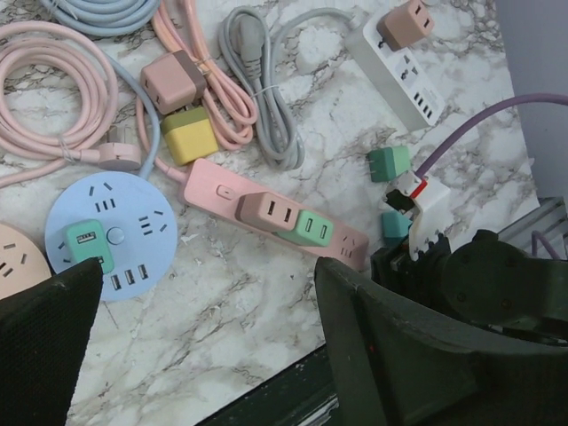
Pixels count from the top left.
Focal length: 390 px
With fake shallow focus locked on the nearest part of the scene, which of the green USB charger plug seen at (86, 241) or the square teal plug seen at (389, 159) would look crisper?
the green USB charger plug
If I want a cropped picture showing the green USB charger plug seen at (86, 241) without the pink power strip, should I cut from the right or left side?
right
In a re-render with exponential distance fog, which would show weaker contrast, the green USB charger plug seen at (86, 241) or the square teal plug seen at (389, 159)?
the square teal plug
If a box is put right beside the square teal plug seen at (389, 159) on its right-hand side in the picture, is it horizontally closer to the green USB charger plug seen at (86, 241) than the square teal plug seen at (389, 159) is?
no
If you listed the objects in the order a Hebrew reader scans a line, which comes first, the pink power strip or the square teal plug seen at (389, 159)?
the square teal plug
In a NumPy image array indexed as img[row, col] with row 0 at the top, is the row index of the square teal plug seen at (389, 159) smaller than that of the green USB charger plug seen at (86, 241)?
yes
